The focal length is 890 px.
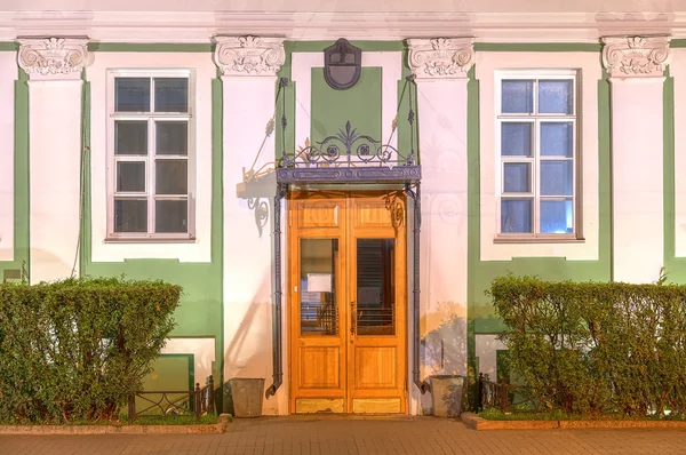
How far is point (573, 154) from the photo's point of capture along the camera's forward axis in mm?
11828

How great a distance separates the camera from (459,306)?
1144 centimetres

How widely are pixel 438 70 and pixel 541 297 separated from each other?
10.8 ft

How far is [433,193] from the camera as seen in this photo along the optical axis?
11.5 metres

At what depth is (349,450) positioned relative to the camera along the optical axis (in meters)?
9.33

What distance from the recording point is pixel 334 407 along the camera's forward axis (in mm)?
11406

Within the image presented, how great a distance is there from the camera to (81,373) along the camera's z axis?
9.80 metres

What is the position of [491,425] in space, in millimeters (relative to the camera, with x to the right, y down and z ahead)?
(1704, 2283, 10188)

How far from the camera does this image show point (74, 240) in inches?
448

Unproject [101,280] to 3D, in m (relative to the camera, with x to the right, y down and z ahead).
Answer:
(-2.88, 0.63, 10.53)

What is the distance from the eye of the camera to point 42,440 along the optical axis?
31.3 feet

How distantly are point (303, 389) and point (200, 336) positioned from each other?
1486 millimetres

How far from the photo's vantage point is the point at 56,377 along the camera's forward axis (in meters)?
9.76

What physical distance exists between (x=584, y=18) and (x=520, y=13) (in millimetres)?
847

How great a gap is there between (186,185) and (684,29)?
6854 mm

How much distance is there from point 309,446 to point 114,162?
467 centimetres

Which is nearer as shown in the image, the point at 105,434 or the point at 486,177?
the point at 105,434

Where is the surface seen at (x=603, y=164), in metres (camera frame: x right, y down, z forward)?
(3.42, -0.84, 11.65)

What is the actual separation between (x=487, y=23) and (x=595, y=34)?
1427 millimetres
